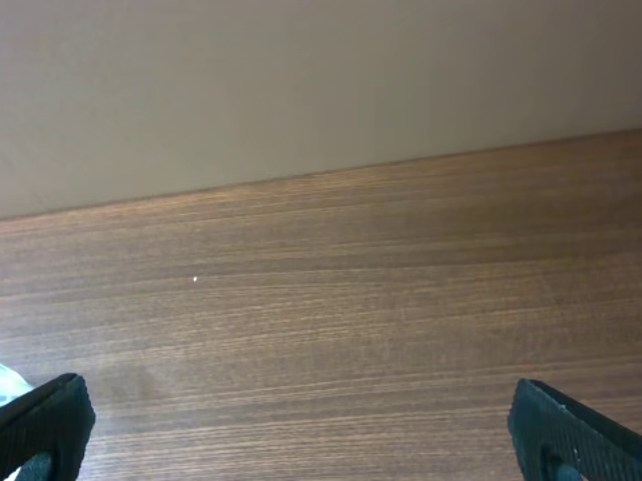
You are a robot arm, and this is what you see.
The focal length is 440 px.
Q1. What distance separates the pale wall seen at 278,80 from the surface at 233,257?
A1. ~16.2 cm

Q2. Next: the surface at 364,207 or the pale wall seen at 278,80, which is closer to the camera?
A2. Closer: the pale wall seen at 278,80

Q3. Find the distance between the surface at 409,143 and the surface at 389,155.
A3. ~2.3 cm

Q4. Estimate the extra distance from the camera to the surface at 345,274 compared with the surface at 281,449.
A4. Roughly 7.9 cm farther from the camera.

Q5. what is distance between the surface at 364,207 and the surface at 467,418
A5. The distance is about 20.6 cm.

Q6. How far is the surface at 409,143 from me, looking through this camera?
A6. Close to 44.2 cm.

